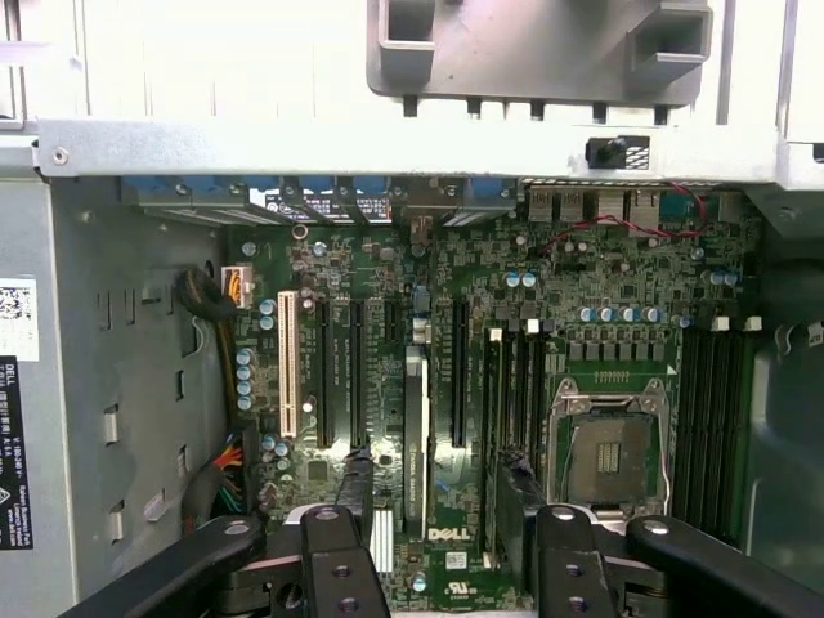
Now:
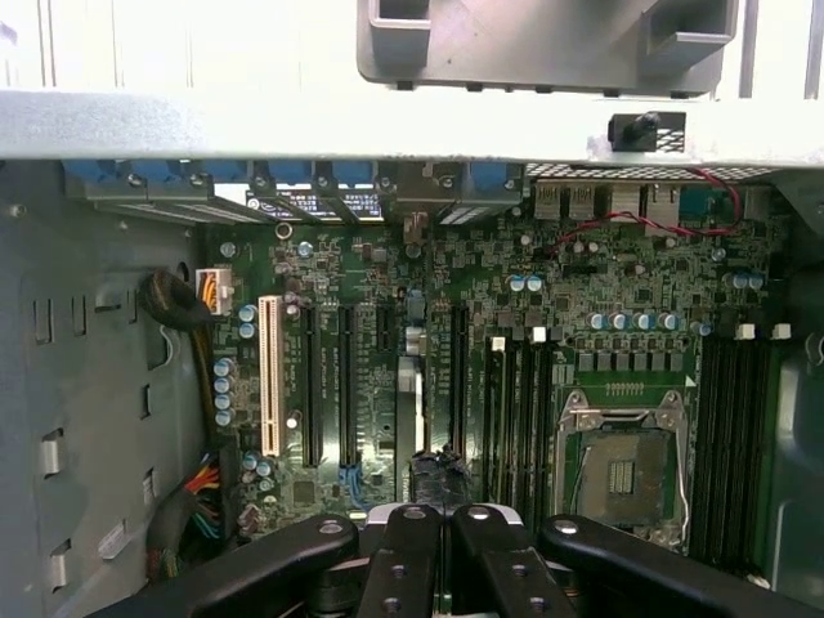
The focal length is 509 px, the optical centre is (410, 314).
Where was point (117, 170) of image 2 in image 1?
[168, 181]
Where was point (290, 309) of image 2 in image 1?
[306, 303]
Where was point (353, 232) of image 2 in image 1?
[363, 233]
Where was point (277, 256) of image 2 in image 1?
[294, 255]
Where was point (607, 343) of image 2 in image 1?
[595, 334]
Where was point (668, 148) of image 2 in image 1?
[636, 165]
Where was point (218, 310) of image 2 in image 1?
[242, 304]
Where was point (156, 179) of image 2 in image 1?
[201, 189]
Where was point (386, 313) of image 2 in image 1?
[393, 307]
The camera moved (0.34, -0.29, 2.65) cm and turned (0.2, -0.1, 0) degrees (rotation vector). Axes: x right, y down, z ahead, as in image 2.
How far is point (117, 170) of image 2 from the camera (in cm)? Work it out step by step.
Match in image 1: (168, 181)
Lens distortion: small
Without the rotation = (168, 181) rotated by (-0.2, 0.1, 0) degrees = (169, 183)
Disparity in x = 169 − 117 = 52 px
Pixels from centre = 169 − 410 = -241 px
Depth = (focal length × move right − pixels from centre × move ahead) / disparity = (509 × 0.34 − (-241) × 2.65) / 52 = (173.06 − (-638.65)) / 52 = 811.71 / 52 = 15.6 cm
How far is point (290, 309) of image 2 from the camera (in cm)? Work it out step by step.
Match in image 1: (306, 303)
Lens distortion: small
Without the rotation = (306, 303) rotated by (-0.2, 0.1, 0) degrees = (307, 305)
Disparity in x = 307 − 290 = 17 px
Pixels from centre = 307 − 410 = -103 px
Depth = (focal length × move right − pixels from centre × move ahead) / disparity = (509 × 0.34 − (-103) × 2.65) / 17 = (173.06 − (-272.95)) / 17 = 446.01 / 17 = 26.2 cm
